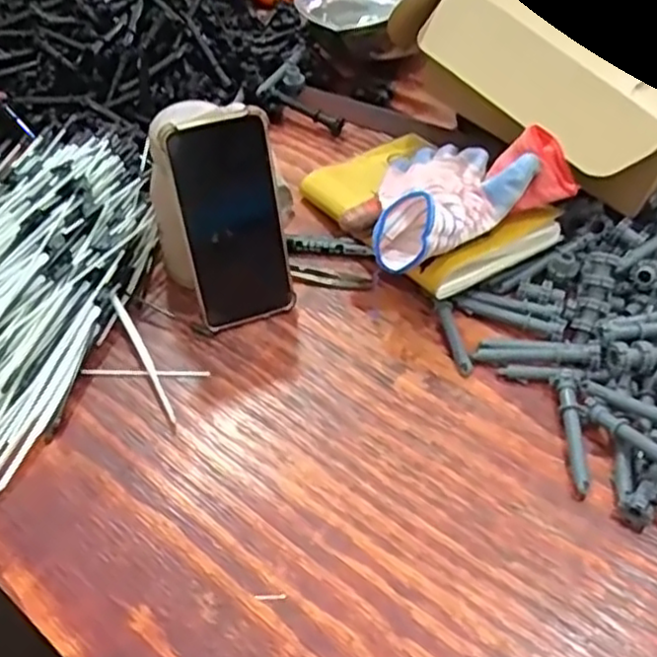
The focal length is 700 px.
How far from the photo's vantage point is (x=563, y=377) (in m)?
0.525

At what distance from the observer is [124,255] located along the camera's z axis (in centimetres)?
56.8

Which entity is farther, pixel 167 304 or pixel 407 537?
pixel 167 304

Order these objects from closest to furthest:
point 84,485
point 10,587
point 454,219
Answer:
point 10,587 < point 84,485 < point 454,219

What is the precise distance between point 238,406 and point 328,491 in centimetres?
10.0

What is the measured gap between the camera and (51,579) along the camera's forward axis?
43.4cm

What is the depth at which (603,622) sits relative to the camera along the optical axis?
423 mm

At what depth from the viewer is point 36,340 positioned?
0.517m

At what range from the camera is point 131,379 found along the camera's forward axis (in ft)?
1.763

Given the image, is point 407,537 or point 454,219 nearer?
point 407,537

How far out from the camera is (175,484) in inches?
18.98

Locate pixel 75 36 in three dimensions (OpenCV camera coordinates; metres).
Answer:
(-0.270, -0.312, 0.751)

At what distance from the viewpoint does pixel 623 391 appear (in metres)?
0.513

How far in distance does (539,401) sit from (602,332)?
7.1 cm

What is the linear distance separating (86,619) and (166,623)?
49 mm

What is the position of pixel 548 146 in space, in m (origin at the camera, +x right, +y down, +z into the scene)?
(0.180, -0.149, 0.576)

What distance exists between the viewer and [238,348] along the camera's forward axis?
56.3 cm

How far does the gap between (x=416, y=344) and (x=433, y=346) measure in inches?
0.53

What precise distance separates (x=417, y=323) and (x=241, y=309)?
0.145 m

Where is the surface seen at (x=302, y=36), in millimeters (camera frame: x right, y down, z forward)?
(-33, -366, 881)

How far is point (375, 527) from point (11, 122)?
1.889 feet

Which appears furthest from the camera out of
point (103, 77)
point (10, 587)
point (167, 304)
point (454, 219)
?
point (103, 77)

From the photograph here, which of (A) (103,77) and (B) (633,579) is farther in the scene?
(A) (103,77)
